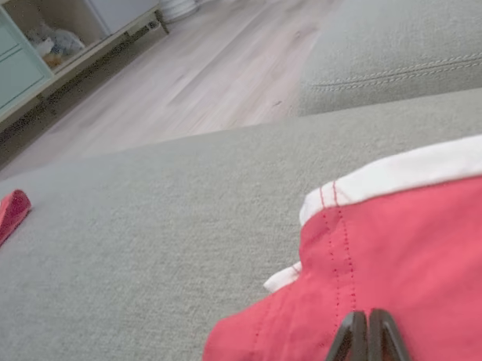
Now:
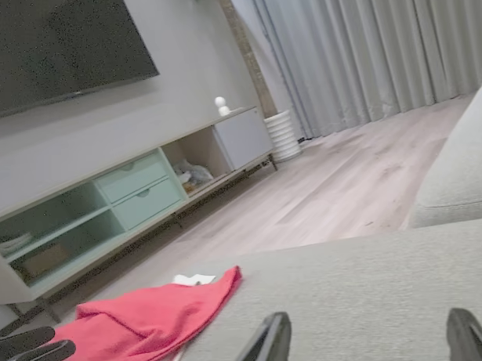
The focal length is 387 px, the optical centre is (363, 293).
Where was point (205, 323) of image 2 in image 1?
out of view
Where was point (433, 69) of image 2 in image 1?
out of view
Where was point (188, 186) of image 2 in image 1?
[52, 59]
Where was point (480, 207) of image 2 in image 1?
[378, 87]
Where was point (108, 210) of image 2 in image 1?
out of view
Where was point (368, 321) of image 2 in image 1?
[150, 299]
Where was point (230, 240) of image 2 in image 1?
[113, 128]
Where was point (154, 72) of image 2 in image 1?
out of view
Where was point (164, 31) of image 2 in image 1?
out of view
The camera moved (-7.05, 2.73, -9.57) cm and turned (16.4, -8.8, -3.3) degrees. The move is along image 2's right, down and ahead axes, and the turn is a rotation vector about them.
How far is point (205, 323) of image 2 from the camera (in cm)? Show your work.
Match in image 1: out of view, so can't triangulate
Depth by eye ~ 34.6 cm
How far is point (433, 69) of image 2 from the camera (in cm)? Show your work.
Match in image 1: out of view, so can't triangulate
Depth by eye ~ 322.9 cm
